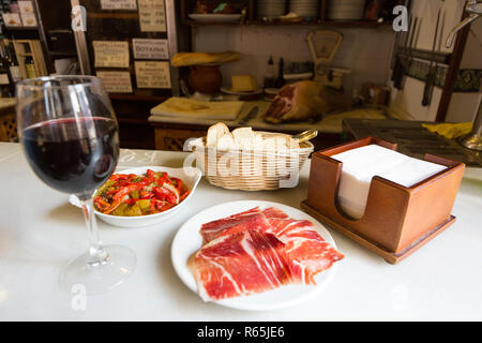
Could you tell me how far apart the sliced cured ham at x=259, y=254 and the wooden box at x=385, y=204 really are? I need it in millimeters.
149 millimeters
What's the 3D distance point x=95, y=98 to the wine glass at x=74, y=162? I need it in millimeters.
63 millimeters
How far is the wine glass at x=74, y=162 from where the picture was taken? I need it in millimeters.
355 millimeters
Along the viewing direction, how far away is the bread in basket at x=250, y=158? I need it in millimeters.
538 millimeters
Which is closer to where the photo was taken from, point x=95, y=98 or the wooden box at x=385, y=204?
point x=95, y=98
